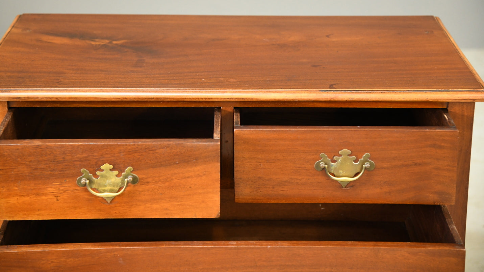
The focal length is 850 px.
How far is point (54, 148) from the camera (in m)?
1.229
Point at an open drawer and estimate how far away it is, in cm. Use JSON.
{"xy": [110, 146], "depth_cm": 123.2}
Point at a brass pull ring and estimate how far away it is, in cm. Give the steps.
Location: (107, 182)
Edges: (77, 183), (138, 180)
Apparent size = √((138 − 77)² + (183 − 180)²) = 61 px
Actual size ≈ 9.1 cm
Depth = focal length × actual size ÷ apparent size = 850 × 9.1 ÷ 61 = 126.8 cm
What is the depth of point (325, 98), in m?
1.275
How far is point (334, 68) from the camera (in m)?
1.363
